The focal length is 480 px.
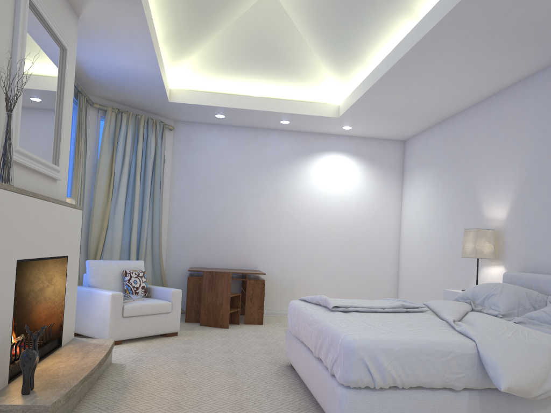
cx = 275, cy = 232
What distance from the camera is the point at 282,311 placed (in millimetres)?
6373

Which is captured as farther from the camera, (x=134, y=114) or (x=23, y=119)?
(x=134, y=114)

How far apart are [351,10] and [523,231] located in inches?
94.8

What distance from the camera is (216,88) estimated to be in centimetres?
559

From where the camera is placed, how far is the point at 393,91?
468cm

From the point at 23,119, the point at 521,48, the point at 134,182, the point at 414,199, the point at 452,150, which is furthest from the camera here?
the point at 414,199

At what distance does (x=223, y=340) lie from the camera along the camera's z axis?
4.56 m

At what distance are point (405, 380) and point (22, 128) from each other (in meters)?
2.34

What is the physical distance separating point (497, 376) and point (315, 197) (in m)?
4.51

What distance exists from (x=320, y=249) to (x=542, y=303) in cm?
335

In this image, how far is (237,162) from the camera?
6342 mm

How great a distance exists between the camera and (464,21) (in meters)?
3.22

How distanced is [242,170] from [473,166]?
2.88 metres

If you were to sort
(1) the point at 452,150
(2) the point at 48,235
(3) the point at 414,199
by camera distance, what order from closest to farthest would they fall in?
(2) the point at 48,235
(1) the point at 452,150
(3) the point at 414,199

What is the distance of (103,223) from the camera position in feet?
17.6

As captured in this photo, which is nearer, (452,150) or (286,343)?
(286,343)

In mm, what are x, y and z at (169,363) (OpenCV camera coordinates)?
(-791, 986, 3564)

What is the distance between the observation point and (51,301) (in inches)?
125

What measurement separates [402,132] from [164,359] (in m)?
4.22

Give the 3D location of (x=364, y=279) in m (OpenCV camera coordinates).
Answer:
(1.22, 0.66, 6.55)

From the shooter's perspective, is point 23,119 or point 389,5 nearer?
point 23,119

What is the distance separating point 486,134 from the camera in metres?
4.69

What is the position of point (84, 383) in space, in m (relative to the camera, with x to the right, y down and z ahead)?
(-1.01, 0.80, 2.52)
